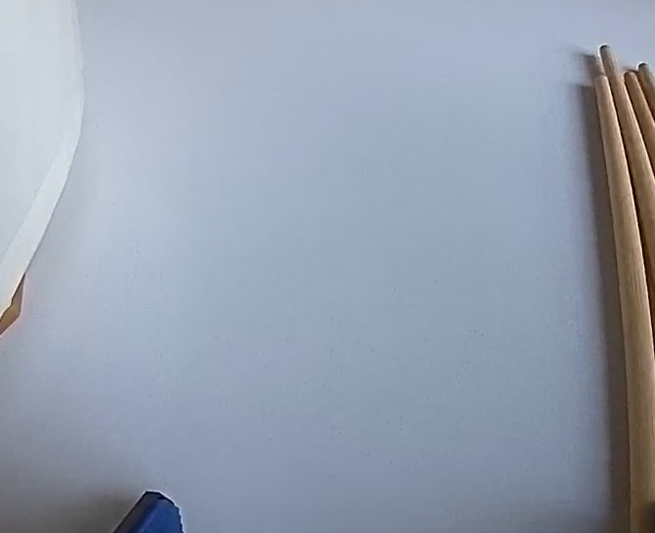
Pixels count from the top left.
distance camera the surface at (490, 451)
(Unit: cm) Answer: 11.4 centimetres
Could you estimate how much farther the surface at (307, 0) is from the camera than the surface at (441, 298)? (Unit: cm) Answer: 8.8 centimetres
dist the surface at (490, 451) to the surface at (551, 448)? (Unit: cm) Answer: 1.3 centimetres
does the surface at (490, 80) sit closer to the lens than the surface at (551, 448) does
(Y/N) Answer: N
Need depth of the surface at (109, 461) from the camera. (Unit: cm) Answer: 12.3 centimetres
